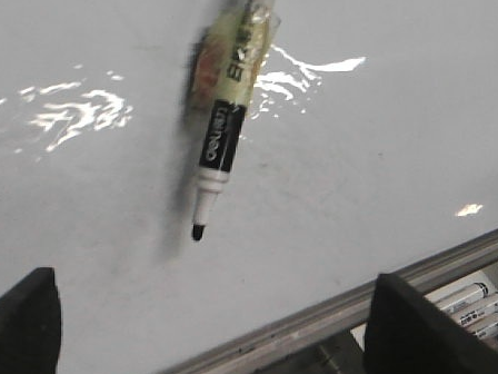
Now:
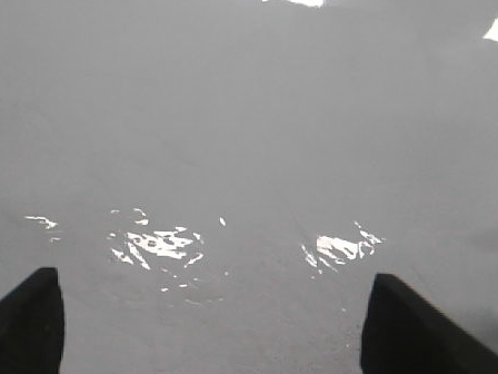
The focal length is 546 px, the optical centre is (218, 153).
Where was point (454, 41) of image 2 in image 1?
out of view
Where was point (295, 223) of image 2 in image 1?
[121, 11]
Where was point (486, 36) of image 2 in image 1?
out of view
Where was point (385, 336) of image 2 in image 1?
on the gripper
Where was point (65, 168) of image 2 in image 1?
out of view
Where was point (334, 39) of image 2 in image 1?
out of view
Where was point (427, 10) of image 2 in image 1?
out of view
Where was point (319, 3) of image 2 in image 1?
out of view
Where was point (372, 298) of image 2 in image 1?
on the gripper
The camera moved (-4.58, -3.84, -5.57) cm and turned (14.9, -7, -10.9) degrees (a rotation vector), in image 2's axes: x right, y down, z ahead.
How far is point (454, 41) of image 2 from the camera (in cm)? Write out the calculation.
Same point in image 1: out of view, so can't triangulate
Estimated depth ≈ 33.5 cm
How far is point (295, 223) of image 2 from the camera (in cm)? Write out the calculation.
Same point in image 1: (121, 11)
Lens distortion: small
Without the rotation = (121, 11) rotated by (-14.9, 7, 10.9) degrees = (205, 147)
Parallax in x = 205 - 295 = -90 px
Pixels from centre = 205 - 218 = -13 px
Depth = (focal length * move right - pixels from centre * move ahead) / parallax = (546 * (-4.58) - (-13) * (-5.57)) / (-90) = (-2500.68 - 72.41) / (-90) = -2573.09 / (-90) = 28.6 cm
